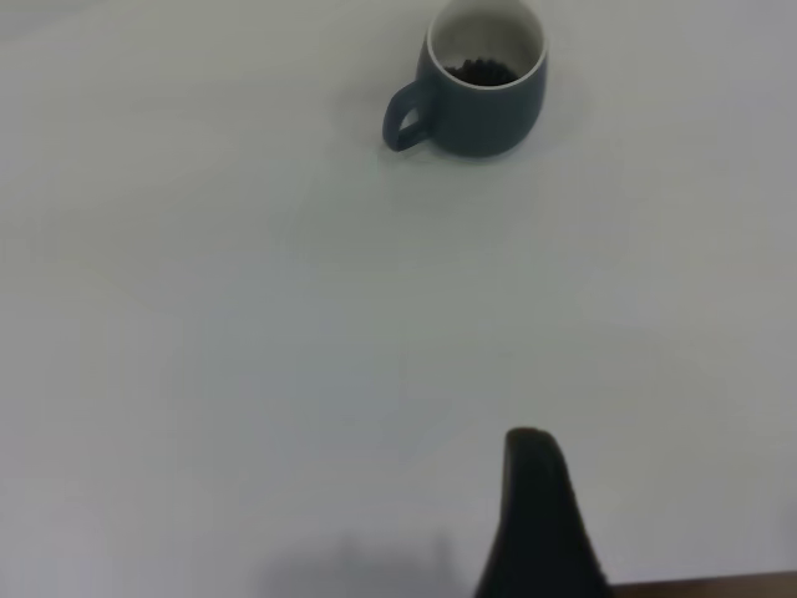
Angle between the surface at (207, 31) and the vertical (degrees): 90
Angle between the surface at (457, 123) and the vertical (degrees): 4
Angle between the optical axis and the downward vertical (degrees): 18
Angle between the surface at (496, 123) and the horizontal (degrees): 85
